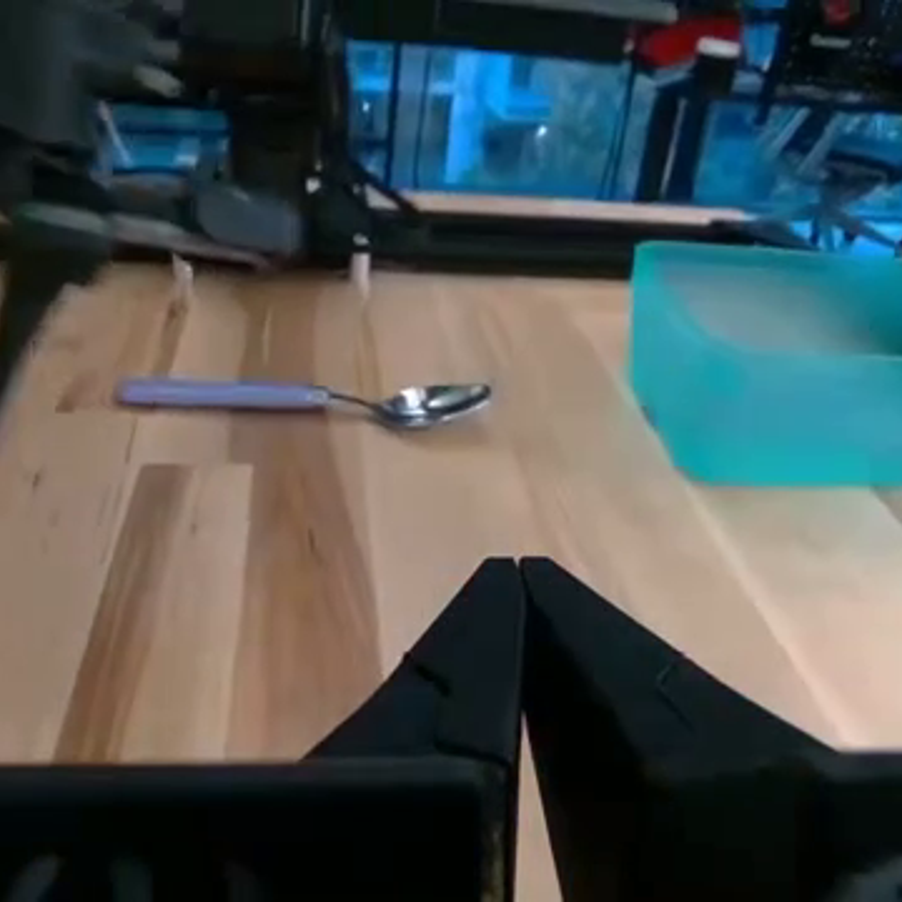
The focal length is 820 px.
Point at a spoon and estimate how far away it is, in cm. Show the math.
Pixel: (424, 404)
Edges: (118, 401), (482, 407)
Span in pixels = √((482 − 118)² + (407 − 401)²) = 364 px
Real span ≈ 16.2 cm
Depth = focal length × real span / span in pixels = 820 × 16.2 / 364 = 36.5 cm
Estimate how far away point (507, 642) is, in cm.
7.8
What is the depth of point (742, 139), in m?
3.169
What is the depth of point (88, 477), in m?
0.314
